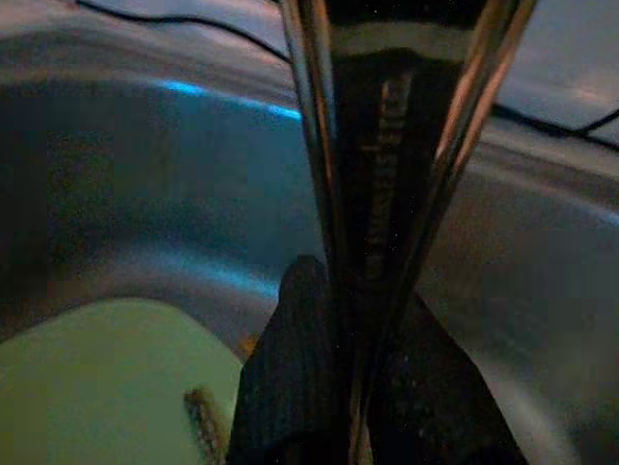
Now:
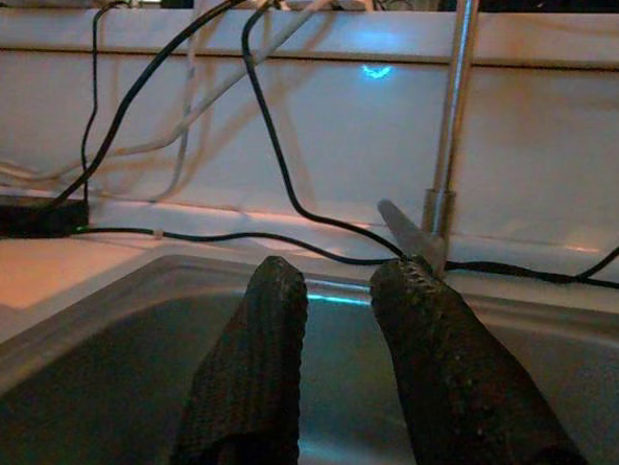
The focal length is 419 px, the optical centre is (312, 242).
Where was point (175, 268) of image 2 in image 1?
[80, 42]
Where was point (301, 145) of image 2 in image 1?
out of view
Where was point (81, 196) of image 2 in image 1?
out of view
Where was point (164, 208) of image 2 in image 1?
out of view
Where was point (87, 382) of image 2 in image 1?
out of view
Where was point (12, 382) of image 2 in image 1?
out of view
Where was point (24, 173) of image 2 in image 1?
out of view
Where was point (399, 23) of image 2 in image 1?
out of view
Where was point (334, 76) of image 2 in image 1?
out of view
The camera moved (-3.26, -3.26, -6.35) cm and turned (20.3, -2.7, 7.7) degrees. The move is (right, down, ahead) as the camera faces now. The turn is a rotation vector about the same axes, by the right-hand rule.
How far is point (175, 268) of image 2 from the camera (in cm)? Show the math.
Match in image 1: (80, 42)
Lens distortion: small
Corrected for the turn = (80, 42) rotated by (-20.3, 2.7, -7.7) degrees = (110, 233)
Disparity in x = 110 - 175 = -65 px
Pixels from centre = 110 - 312 = -202 px
Depth = (focal length · move right - pixels from centre · move ahead) / disparity = (419 · (-3.26) - (-202) · (-6.35)) / (-65) = (-1365.94 - 1282.7) / (-65) = -2648.64 / (-65) = 40.7 cm
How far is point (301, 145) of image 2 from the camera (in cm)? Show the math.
Match in image 1: out of view, so can't triangulate
Depth ≈ 42.2 cm
